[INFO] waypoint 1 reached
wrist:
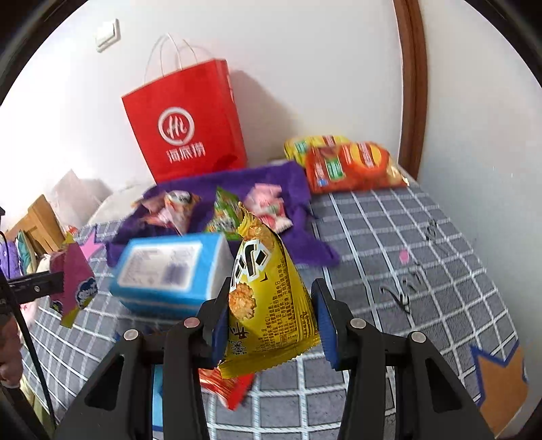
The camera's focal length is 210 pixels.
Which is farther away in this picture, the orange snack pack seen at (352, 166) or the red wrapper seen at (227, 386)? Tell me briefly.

Farther: the orange snack pack

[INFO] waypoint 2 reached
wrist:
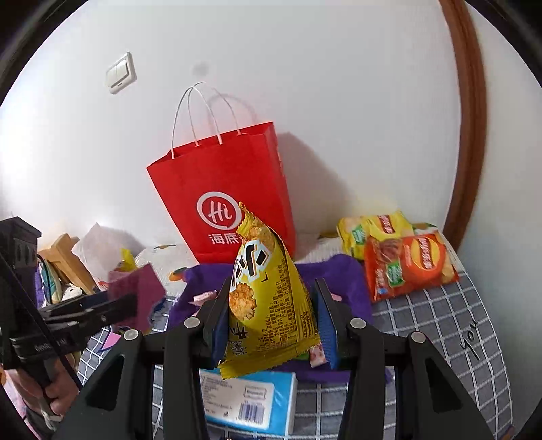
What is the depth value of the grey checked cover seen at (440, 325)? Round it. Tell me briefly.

The depth is 24 cm.

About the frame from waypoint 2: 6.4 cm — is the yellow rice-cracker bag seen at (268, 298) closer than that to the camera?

No.

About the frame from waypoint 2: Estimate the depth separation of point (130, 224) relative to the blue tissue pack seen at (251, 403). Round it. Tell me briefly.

37 cm more distance.

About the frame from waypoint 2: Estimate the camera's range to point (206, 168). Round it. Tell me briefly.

That's 31 cm.

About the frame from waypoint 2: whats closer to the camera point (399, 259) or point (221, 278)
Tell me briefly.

Point (399, 259) is closer to the camera.

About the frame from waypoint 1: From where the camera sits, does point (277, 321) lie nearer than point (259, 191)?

Yes.

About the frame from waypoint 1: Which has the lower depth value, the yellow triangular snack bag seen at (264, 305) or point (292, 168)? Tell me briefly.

Looks like the yellow triangular snack bag seen at (264, 305).

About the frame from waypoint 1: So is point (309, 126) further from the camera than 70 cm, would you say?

No.

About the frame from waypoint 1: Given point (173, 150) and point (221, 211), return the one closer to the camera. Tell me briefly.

Point (221, 211) is the nearer one.

